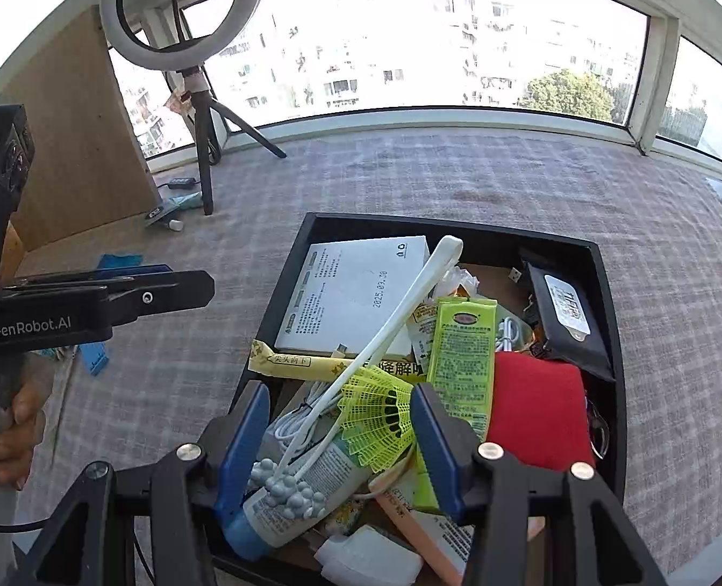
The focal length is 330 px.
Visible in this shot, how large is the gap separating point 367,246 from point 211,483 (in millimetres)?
265

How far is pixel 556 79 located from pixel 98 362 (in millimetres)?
865

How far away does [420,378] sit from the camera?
228mm

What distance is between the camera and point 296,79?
18.98 inches

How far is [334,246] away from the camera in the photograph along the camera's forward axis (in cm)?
32.4

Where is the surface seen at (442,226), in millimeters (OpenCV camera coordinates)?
(81, -66, 320)

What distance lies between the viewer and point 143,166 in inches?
17.33

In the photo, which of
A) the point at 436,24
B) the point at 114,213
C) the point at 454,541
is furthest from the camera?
the point at 114,213

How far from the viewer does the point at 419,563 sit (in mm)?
161

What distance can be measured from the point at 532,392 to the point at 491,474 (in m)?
0.143

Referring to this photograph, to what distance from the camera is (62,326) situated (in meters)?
0.076

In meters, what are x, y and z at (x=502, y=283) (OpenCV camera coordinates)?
(0.148, -0.010, 0.326)

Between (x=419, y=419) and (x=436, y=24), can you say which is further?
(x=436, y=24)

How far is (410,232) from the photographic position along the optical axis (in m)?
0.329

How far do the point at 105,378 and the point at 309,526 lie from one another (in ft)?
1.033

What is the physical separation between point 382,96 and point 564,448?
0.569 metres

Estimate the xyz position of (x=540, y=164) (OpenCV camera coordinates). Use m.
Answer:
(0.285, -0.202, 0.440)

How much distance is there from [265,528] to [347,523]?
62mm

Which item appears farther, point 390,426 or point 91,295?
point 390,426

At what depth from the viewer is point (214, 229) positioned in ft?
1.419

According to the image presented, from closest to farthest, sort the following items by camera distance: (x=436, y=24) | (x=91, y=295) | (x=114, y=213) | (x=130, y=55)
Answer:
1. (x=91, y=295)
2. (x=130, y=55)
3. (x=436, y=24)
4. (x=114, y=213)

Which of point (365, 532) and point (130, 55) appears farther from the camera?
point (130, 55)

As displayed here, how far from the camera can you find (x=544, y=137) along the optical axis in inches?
19.15
